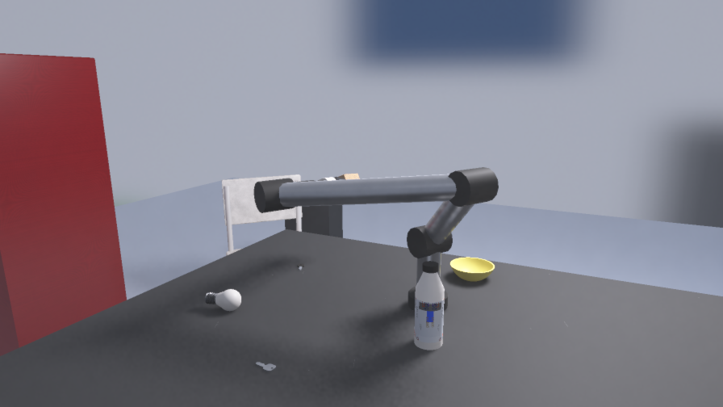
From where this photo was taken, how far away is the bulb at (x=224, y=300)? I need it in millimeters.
1062 mm

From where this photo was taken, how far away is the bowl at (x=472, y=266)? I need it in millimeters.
1298 mm

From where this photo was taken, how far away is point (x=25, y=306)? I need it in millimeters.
1820 mm

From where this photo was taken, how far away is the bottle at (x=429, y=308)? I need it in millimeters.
900 mm

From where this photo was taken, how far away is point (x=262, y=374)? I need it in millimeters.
847 mm

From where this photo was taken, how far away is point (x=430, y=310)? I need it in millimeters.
901 mm

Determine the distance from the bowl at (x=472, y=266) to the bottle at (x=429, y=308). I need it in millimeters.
434 mm

